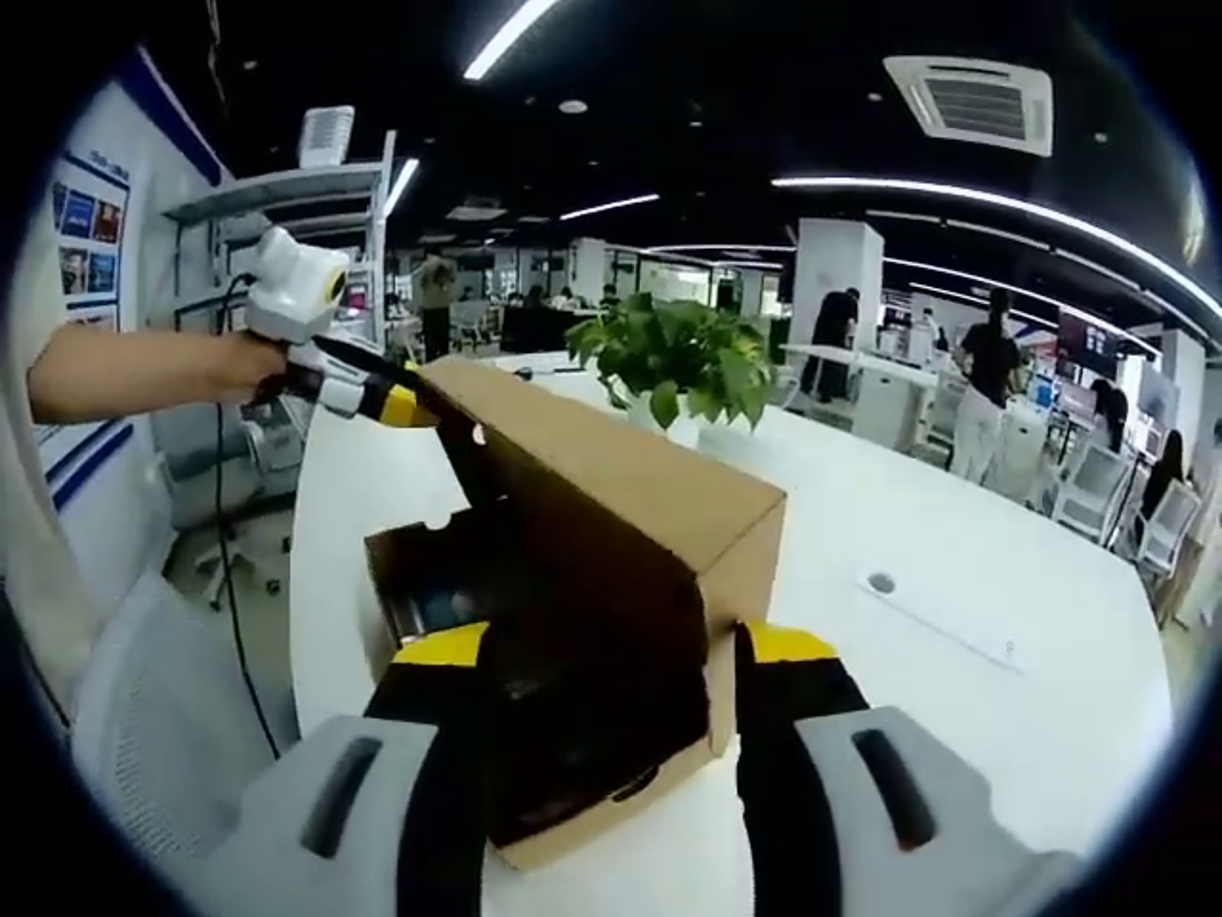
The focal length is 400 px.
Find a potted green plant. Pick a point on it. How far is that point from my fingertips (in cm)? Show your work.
Where the fingertips would meet: pixel (646, 616), depth ≈ 12.8 cm
Potted green plant: pixel (669, 354), depth ≈ 61.8 cm
Ahead = object depth - fingertip depth = 61.8 - 12.8 = 49.0 cm
Right of the fingertips ≈ 7.7 cm
Down from the fingertips ≈ -20.9 cm
Total distance = √(ahead² + right² + down²) = √(49.0² + 7.7² + (-20.9)²) = 53.8 cm
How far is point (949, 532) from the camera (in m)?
0.49
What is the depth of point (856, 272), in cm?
421.5
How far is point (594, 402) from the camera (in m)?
1.07
